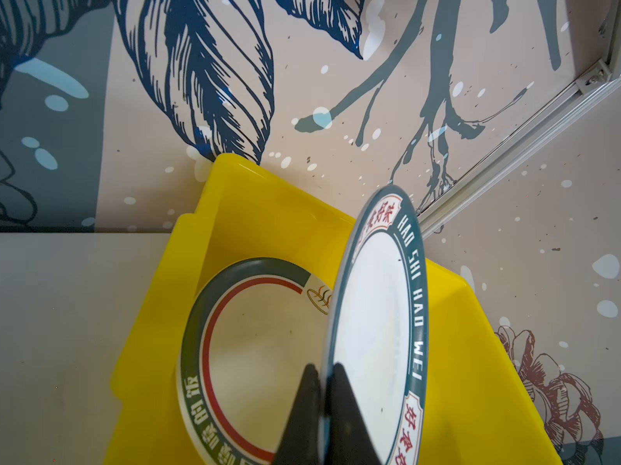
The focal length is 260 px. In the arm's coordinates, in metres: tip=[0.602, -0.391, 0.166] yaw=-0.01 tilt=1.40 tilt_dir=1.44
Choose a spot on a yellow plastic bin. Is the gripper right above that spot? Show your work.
Yellow plastic bin: pixel (475, 428)
Spot straight below the gripper: (201, 457)
Error right in the image ≈ 0.293 m
Error up in the image ≈ 0.056 m
Image right, in the arm's axes = (cos(yaw), sin(yaw)) = (cos(-0.01), sin(-0.01)) = (1.000, -0.010)
Image up, in the arm's axes = (-sin(yaw), cos(yaw)) = (0.010, 1.000)
Move = error right · image right + error up · image up = 0.293 · (1.000, -0.010) + 0.056 · (0.010, 1.000) = (0.294, 0.053) m
Goal = tip + move = (0.602, -0.391) + (0.294, 0.053) = (0.896, -0.338) m
Length of the move = √(0.294² + 0.053²) = 0.299 m
Lined up (within 0.02 m)? 0.299 ≥ 0.02, so no
